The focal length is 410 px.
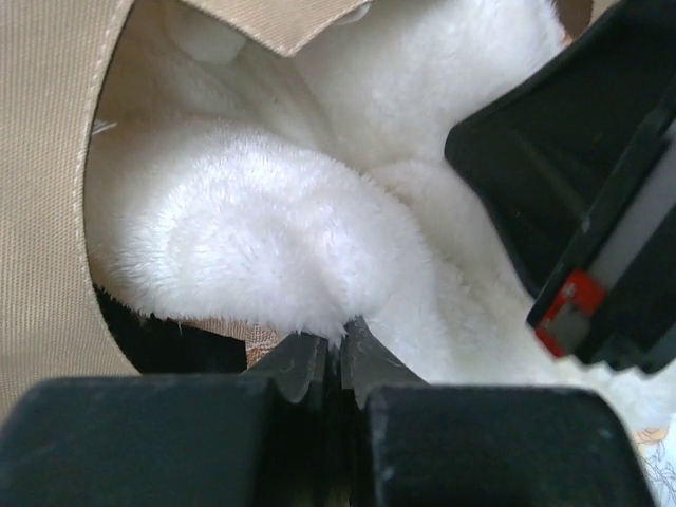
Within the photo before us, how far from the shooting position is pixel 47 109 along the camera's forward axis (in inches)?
3.84

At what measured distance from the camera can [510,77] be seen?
138 mm

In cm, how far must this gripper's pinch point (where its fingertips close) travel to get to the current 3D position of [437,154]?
7.0

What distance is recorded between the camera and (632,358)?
0.068 meters

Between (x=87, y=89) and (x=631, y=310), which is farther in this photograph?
(x=87, y=89)

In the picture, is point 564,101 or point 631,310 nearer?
point 631,310

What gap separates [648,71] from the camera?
0.080 metres

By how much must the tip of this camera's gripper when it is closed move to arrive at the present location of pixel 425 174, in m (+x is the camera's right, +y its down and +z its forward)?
(0.034, -0.050, 0.005)

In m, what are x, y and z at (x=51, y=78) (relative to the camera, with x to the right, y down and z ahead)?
(-0.068, -0.042, 0.096)

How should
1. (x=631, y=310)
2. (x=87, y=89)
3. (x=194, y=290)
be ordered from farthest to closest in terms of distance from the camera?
(x=194, y=290), (x=87, y=89), (x=631, y=310)

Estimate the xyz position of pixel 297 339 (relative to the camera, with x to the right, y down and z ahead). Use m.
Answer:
(-0.011, 0.021, 0.105)

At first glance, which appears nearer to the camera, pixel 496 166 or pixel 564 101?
pixel 564 101

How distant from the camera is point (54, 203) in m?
0.105

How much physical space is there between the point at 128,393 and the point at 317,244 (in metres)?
0.092

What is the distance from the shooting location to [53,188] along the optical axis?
0.104 metres

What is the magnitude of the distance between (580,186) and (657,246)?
40 millimetres

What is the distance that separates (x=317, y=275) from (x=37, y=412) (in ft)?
0.293

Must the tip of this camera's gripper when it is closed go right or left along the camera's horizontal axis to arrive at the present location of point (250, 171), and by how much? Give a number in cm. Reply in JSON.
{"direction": "left", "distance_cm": 2.7}

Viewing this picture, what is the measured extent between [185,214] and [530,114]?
0.103 m

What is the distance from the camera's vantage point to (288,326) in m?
0.113

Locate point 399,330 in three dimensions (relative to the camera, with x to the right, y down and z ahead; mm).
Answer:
(20, 24, 136)

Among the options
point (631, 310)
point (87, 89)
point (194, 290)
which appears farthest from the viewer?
point (194, 290)

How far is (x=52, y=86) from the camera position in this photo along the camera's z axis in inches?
3.78

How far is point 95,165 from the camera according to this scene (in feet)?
0.414

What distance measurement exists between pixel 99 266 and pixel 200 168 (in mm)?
42
